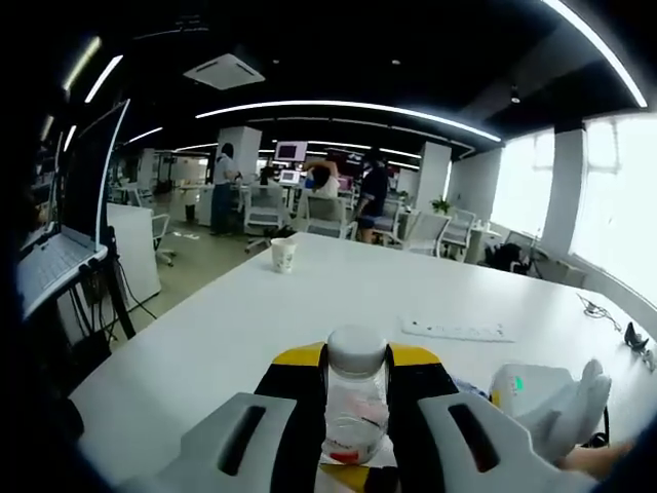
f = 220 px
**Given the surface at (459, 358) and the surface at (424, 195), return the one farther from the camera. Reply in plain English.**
Measured from the camera, the farther of the surface at (459, 358) and the surface at (424, 195) is the surface at (424, 195).

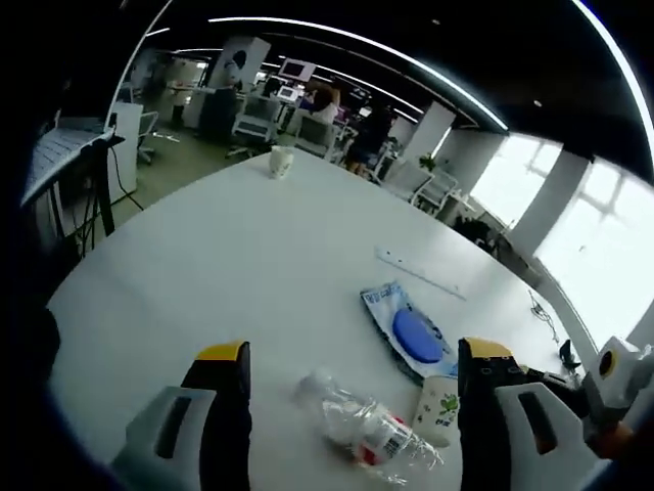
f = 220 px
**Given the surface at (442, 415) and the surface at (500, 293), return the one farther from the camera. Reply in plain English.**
Measured from the camera, the farther of the surface at (442, 415) and the surface at (500, 293) is the surface at (500, 293).

